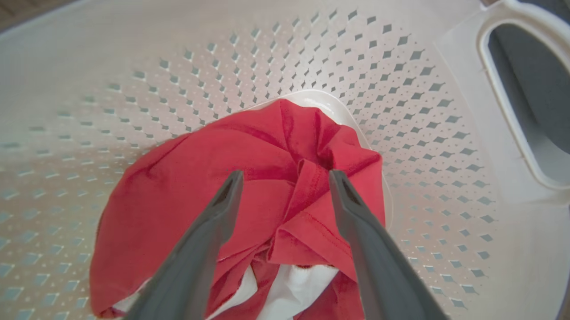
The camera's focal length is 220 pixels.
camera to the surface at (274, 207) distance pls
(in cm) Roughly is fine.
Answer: 16 cm
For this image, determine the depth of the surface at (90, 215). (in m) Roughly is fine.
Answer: 0.15 m
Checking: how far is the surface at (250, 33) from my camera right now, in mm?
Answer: 130 mm
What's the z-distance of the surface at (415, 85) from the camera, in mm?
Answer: 156 mm
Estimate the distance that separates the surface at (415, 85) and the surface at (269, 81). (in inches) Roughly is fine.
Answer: 5 in
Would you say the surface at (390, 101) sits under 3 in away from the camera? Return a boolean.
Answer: false
